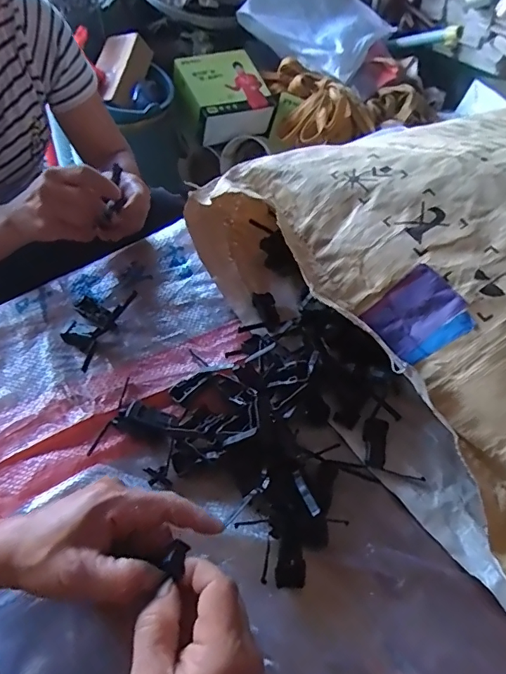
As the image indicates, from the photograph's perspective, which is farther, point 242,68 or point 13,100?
point 242,68

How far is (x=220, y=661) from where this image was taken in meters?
0.250

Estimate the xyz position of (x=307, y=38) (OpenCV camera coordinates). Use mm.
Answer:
(173, -953, 1507)

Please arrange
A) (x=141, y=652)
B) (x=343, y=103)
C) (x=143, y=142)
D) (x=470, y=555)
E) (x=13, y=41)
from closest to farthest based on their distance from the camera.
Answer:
(x=141, y=652) → (x=470, y=555) → (x=13, y=41) → (x=343, y=103) → (x=143, y=142)

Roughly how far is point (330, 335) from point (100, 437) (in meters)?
0.248

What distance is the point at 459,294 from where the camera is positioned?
37.4cm

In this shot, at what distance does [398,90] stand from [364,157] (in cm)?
121.8

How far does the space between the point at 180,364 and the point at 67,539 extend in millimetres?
209

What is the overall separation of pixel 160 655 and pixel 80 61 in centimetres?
77.1

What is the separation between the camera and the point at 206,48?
1.575 meters

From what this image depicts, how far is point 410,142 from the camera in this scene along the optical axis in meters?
0.505

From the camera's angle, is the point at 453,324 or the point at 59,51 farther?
the point at 59,51

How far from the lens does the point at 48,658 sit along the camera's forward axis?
14.02 inches

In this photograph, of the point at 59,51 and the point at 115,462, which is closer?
the point at 115,462

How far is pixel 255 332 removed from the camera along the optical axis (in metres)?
0.490

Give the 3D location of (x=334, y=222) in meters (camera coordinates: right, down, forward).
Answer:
(0.074, -0.105, 0.433)

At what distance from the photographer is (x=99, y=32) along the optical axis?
138.0cm

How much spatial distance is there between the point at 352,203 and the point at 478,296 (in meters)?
0.139

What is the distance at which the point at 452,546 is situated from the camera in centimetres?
37.1

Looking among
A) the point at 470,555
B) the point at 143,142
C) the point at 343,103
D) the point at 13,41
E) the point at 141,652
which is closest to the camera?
the point at 141,652

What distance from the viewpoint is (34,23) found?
0.667 meters

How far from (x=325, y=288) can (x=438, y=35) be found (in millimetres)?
1523

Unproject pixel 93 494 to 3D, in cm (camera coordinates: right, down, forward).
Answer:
(-10.4, 10.3, 30.6)
